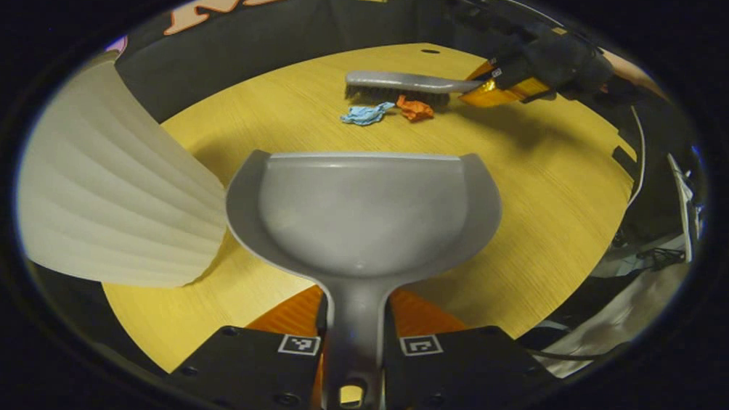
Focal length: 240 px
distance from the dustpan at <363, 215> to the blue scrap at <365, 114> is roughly 198 mm
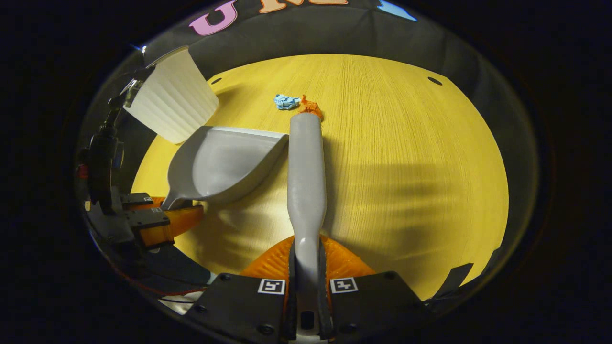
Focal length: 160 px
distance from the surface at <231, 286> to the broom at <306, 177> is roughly 101 mm
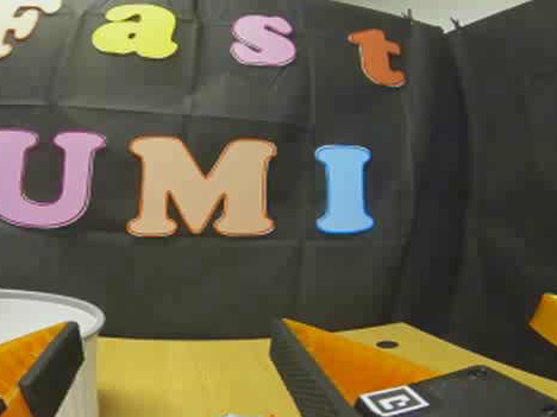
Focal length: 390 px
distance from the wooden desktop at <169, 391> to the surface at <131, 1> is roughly 926 mm
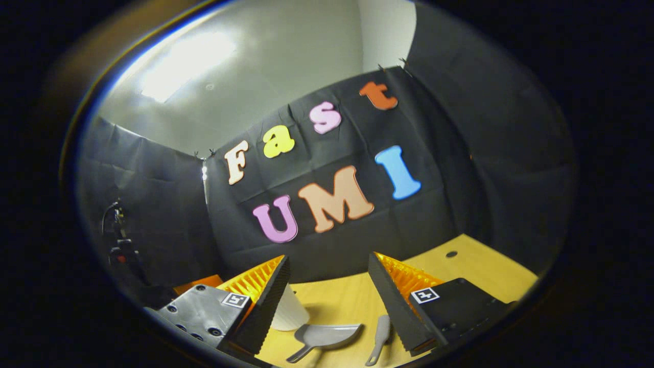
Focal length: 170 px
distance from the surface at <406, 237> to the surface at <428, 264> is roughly 184 mm
